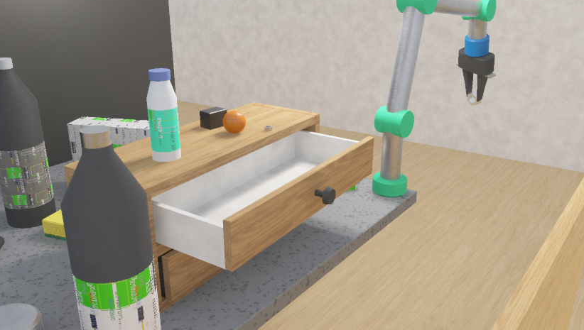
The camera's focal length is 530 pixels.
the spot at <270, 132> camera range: 919 mm.
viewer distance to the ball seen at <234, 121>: 889 mm.
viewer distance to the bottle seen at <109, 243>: 543 mm.
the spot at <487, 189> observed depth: 2770 mm.
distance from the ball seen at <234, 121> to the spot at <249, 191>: 121 mm.
